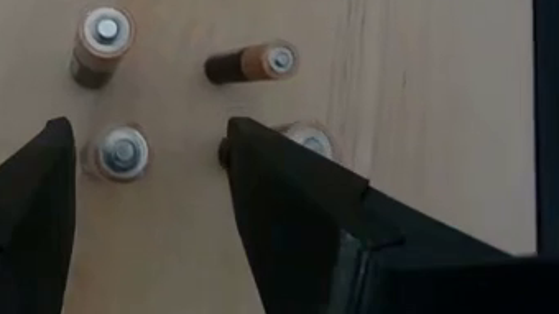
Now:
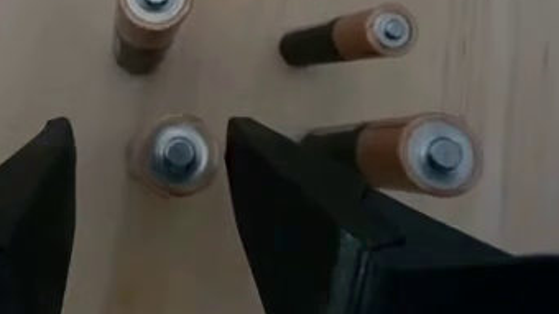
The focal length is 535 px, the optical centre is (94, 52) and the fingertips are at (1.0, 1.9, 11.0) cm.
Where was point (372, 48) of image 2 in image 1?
[266, 73]
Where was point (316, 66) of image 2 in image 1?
[229, 84]
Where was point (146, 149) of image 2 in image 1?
[98, 148]
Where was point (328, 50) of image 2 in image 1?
[237, 72]
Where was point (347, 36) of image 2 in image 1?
[250, 63]
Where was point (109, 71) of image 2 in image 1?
[66, 87]
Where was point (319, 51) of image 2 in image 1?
[232, 73]
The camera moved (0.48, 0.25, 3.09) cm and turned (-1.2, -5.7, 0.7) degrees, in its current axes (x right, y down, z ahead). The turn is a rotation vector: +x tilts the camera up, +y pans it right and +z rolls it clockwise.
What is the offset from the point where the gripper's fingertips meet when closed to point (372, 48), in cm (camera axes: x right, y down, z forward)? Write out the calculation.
In image 1: (266, 73)
Lens distortion: small
Corrected for the turn = (266, 73) rotated by (1.2, 5.7, -0.7) degrees = (327, 60)
Disparity in x = 327 − 372 = -45 px
Pixels from centre = 327 − 94 = 233 px
Depth = (focal length × move right − pixels from centre × move ahead) ÷ disparity = (535 × 0.48 − 233 × 3.09) ÷ (-45) = (256.8 − 719.97) ÷ (-45) = -463.17 ÷ (-45) = 10.3 cm
Right of the camera = (x − centre x) × depth ÷ focal length = (372 − 94) × 10.3 ÷ 535 = 5.4 cm
Down from the camera = (y − centre y) × depth ÷ focal length = (48 − 52) × 10.3 ÷ 535 = -0.1 cm
From the fingertips = (right, down, depth) − fingertips = (5.4, -0.1, 10.3) − (1.0, 1.9, 11.0) = (4.4, -2.0, -0.7) cm
Between the fingers? no
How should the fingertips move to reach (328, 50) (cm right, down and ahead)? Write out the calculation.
In image 1: (237, 72)
Lens distortion: small
Corrected for the turn = (237, 72) rotated by (1.2, 5.7, -0.7) degrees = (296, 59)
Disparity in x = 296 − 328 = -32 px
Pixels from centre = 296 − 94 = 202 px
Depth = (focal length × move right − pixels from centre × move ahead) ÷ disparity = (535 × 0.48 − 202 × 3.09) ÷ (-32) = (256.8 − 624.18) ÷ (-32) = -367.38 ÷ (-32) = 11.5 cm
Right of the camera = (x − centre x) × depth ÷ focal length = (328 − 94) × 11.5 ÷ 535 = 5.0 cm
Down from the camera = (y − centre y) × depth ÷ focal length = (50 − 52) × 11.5 ÷ 535 = 0.0 cm
From the fingertips = (right, down, depth) − fingertips = (5.0, 0.0, 11.5) − (1.0, 1.9, 11.0) = (4.0, -1.9, 0.5) cm
Between the fingers? maybe
